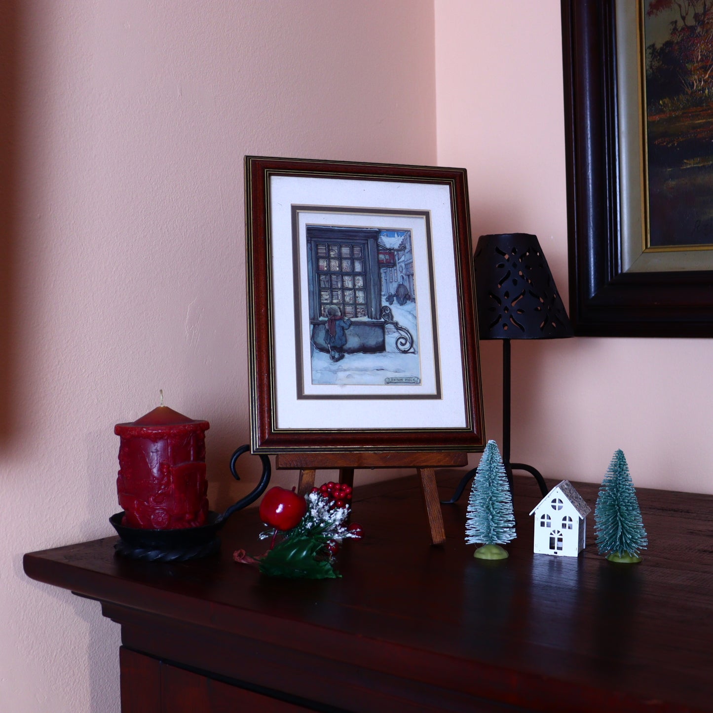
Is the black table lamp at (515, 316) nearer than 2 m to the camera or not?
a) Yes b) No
a)
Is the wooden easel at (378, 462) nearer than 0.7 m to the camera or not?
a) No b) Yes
a)
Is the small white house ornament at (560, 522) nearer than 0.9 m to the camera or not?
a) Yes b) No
b)
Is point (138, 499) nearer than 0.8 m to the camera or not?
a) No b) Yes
a)
